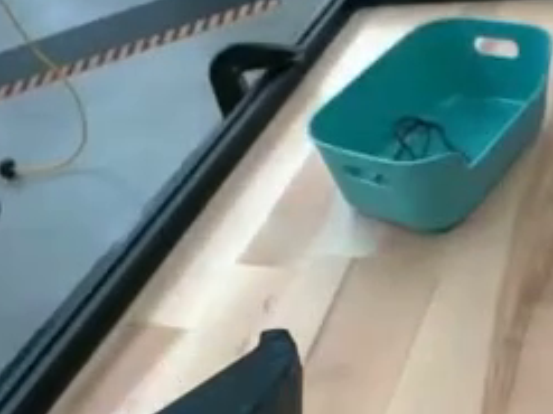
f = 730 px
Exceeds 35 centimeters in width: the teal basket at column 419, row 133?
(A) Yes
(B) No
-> B
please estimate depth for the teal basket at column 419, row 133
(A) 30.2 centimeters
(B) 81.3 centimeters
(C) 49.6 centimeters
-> C
